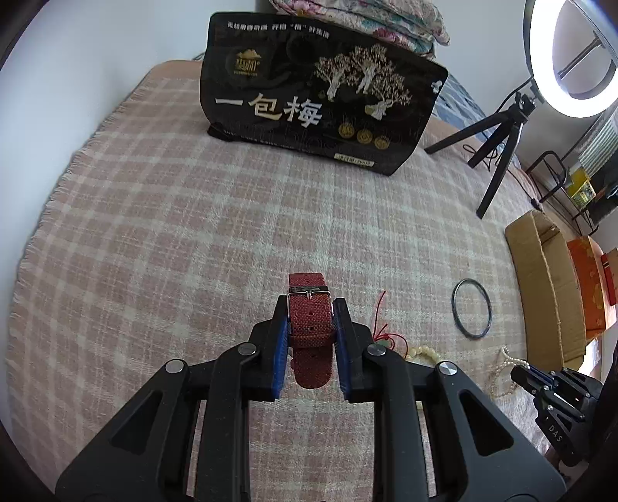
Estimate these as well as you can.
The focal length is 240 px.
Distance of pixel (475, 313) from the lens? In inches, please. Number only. 8.2
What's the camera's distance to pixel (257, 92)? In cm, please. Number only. 19.7
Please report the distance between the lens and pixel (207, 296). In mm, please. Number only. 164
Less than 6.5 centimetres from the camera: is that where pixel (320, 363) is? No
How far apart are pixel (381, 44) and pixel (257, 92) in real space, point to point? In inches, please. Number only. 5.0
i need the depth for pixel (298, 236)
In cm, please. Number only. 20.5
